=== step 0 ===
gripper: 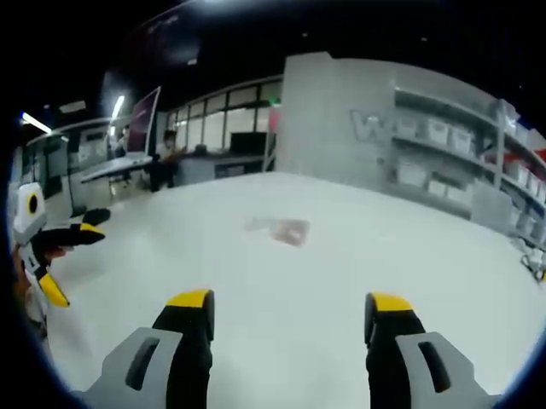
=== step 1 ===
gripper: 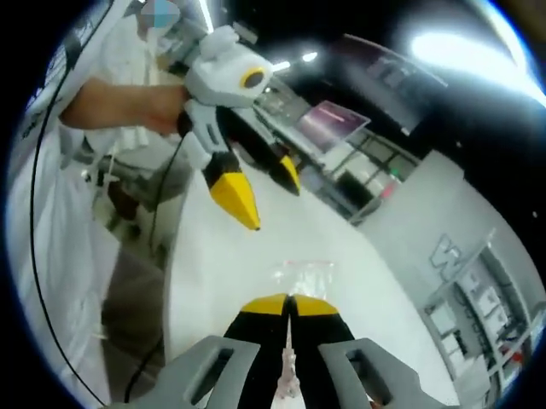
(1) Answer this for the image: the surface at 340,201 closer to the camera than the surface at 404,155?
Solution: Yes
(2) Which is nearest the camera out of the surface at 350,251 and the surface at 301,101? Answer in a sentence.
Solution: The surface at 350,251 is nearer.
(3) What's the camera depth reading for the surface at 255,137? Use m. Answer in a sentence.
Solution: The depth is 0.19 m.
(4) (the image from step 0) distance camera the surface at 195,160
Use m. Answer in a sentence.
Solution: It's about 2.16 m away.
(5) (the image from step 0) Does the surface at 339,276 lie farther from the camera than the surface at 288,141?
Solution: No
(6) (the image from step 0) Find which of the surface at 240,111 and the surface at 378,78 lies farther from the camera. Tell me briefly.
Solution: Farther: the surface at 240,111
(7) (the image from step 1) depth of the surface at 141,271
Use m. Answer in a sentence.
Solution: I'd say 0.28 m.
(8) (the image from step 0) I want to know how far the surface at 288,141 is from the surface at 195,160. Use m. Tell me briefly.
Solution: About 1.45 m apart.
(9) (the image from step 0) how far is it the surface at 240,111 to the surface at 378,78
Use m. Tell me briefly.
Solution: Somewhere around 3.01 m.
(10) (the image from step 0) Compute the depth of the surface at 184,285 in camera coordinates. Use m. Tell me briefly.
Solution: 0.20 m or so.
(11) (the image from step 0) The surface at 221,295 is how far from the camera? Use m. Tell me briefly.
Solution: Approximately 0.20 m.
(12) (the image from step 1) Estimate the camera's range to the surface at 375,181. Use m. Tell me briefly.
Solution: Roughly 3.53 m from the viewpoint.
